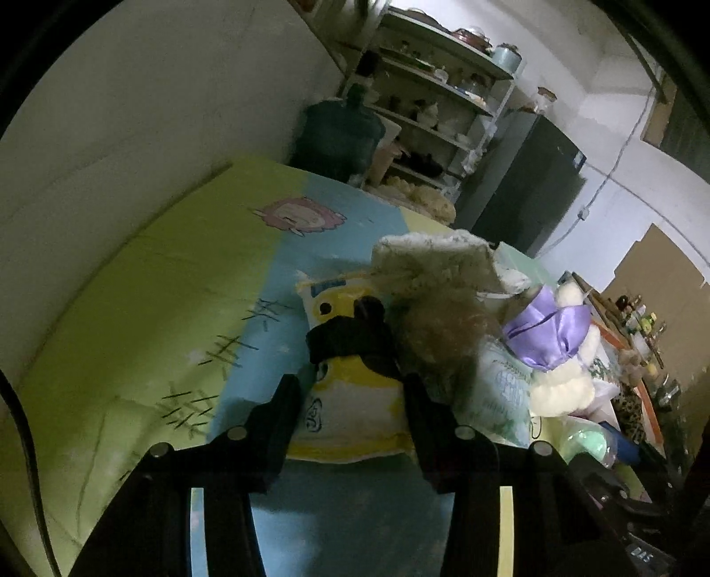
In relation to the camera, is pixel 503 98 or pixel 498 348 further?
pixel 503 98

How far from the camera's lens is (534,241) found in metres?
1.84

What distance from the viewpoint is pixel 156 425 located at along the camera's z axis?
87 mm

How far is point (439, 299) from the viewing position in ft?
0.44

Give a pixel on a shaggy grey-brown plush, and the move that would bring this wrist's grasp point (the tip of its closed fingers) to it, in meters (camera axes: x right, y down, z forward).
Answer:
[435,320], offset (0.042, -0.029, 0.003)

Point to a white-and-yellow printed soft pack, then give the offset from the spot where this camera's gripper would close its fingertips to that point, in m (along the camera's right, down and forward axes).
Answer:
(355, 413), offset (0.001, 0.005, -0.032)

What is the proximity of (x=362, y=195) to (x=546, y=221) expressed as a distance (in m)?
2.12

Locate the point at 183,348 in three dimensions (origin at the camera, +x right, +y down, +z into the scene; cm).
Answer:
(-8.6, 2.0, 11.8)

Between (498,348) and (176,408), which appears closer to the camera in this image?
(176,408)

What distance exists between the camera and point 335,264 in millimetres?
210

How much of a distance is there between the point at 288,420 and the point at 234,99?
1.156 feet

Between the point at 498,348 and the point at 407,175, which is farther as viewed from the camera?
the point at 407,175

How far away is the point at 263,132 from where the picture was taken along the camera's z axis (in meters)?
0.40

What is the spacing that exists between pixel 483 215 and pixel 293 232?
1877 millimetres

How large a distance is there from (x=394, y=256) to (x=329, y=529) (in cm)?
13.3

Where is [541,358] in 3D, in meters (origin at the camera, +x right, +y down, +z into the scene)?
(0.111, 0.029, 0.131)

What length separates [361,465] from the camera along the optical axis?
0.362ft

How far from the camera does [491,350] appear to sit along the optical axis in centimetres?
15.6

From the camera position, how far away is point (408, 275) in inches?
5.51
